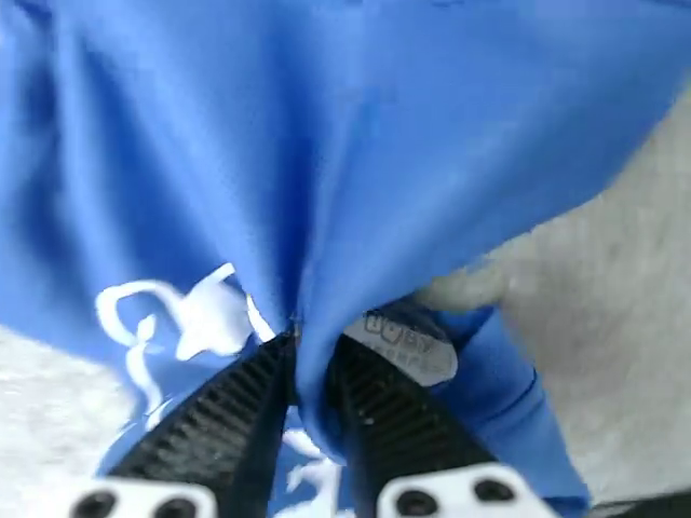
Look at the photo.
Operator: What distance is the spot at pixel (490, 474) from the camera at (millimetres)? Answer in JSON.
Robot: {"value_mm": 76}
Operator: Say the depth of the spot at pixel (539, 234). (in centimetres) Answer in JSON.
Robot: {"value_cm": 15.1}
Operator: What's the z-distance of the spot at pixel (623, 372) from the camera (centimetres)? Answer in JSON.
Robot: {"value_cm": 17.9}
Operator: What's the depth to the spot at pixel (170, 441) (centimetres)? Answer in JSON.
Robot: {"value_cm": 8.8}
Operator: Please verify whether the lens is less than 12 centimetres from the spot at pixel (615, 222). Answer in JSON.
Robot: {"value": false}
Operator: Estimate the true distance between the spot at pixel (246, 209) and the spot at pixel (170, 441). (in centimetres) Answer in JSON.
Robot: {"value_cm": 6.4}
